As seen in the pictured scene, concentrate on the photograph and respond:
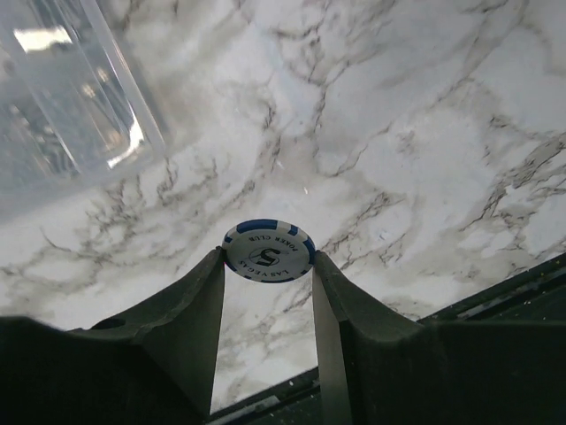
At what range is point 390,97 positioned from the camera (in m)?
0.223

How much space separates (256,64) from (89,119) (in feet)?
0.370

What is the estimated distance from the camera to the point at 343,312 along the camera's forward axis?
8.3cm

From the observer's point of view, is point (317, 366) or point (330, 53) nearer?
point (330, 53)

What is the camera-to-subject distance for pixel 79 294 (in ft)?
0.920

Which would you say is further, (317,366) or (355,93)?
(317,366)

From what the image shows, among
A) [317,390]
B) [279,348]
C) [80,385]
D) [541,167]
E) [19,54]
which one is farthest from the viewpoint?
[317,390]

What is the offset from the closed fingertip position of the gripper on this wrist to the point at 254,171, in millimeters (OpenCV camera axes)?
(-15, -50, 92)

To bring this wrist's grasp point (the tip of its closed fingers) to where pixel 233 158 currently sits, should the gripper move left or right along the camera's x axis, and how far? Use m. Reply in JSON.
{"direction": "left", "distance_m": 0.030}

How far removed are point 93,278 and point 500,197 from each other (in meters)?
0.316

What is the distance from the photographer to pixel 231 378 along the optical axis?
0.315m

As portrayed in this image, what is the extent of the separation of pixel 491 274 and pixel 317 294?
215 mm

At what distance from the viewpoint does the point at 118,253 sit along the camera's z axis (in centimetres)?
26.6

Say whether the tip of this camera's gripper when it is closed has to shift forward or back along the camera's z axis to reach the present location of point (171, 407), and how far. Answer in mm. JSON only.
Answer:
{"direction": "back", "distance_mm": 76}

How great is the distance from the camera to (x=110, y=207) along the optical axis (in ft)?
0.825

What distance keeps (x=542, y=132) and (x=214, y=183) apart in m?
0.227

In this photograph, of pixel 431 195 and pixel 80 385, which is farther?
pixel 431 195

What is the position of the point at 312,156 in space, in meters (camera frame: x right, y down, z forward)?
(0.019, -0.041, 0.237)

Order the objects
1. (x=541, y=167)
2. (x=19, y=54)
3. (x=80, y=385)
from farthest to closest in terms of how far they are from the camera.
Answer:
(x=541, y=167)
(x=19, y=54)
(x=80, y=385)

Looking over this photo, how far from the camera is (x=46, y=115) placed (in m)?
0.219

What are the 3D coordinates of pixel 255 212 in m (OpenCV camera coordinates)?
(-0.022, -0.003, 0.253)

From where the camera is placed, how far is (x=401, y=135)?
0.761ft

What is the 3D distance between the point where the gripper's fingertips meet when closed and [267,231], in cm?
2.0

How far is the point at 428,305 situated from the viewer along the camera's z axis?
11.20 inches

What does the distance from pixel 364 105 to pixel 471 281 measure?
0.543 ft

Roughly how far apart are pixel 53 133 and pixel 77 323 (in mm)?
162

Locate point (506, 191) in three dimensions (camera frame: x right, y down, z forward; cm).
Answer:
(15.9, -1.8, 24.7)
